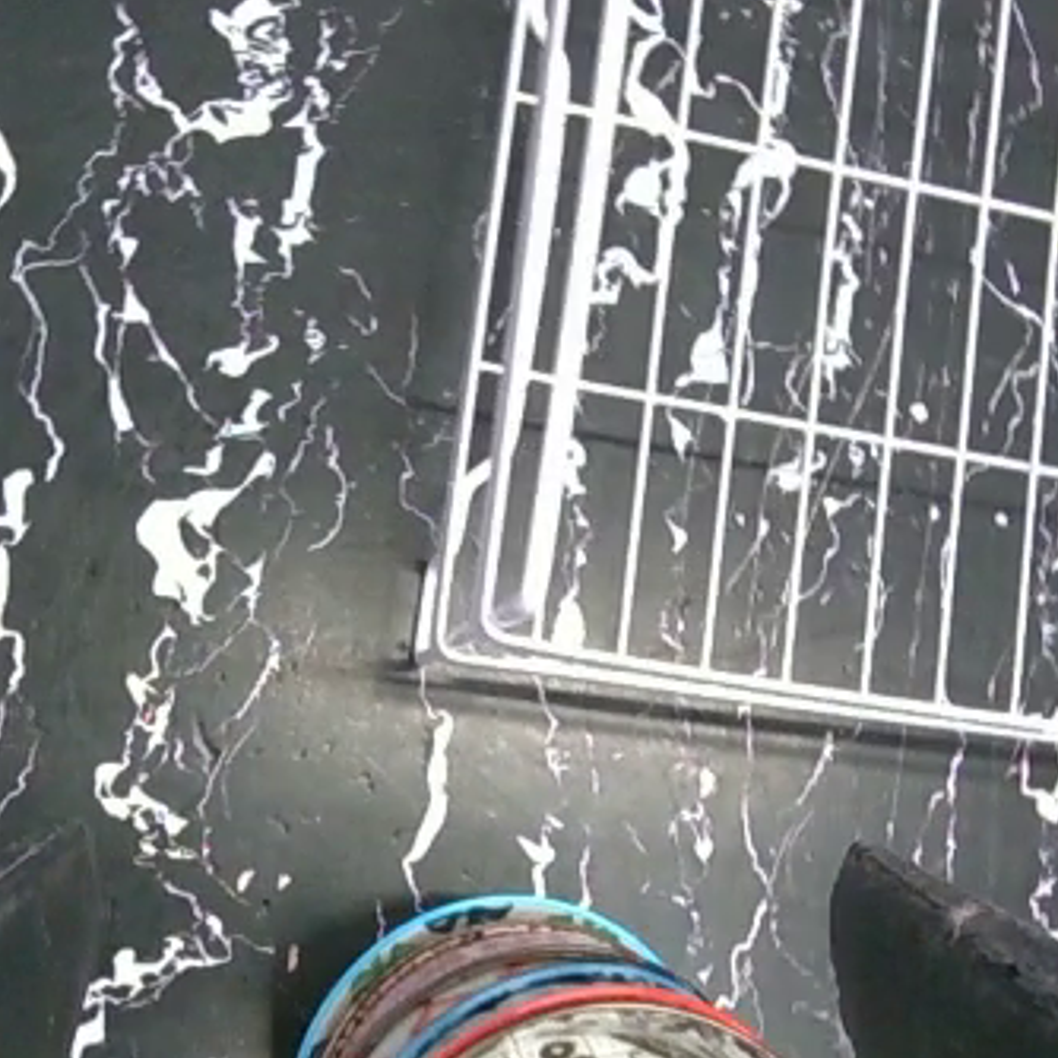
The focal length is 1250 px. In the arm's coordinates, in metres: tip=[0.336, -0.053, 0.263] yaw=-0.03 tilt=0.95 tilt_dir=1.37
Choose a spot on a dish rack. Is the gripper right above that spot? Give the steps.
Dish rack: at (986, 350)
Where the gripper would land: (300, 811)
Offset right in the image ≈ 0.242 m
Offset up in the image ≈ 0.164 m
Image right, in the arm's axes = (cos(yaw), sin(yaw)) = (cos(-0.03), sin(-0.03)) = (1.000, -0.030)
Image up, in the arm's axes = (-sin(yaw), cos(yaw)) = (0.030, 1.000)
Move = offset right · image right + offset up · image up = 0.242 · (1.000, -0.030) + 0.164 · (0.030, 1.000) = (0.247, 0.157) m
Target = tip + move = (0.336, -0.053) + (0.247, 0.157) = (0.583, 0.104) m
Length of the move = √(0.247² + 0.157²) = 0.293 m
Lined up (within 0.02 m)? 0.293 ≥ 0.02, so no
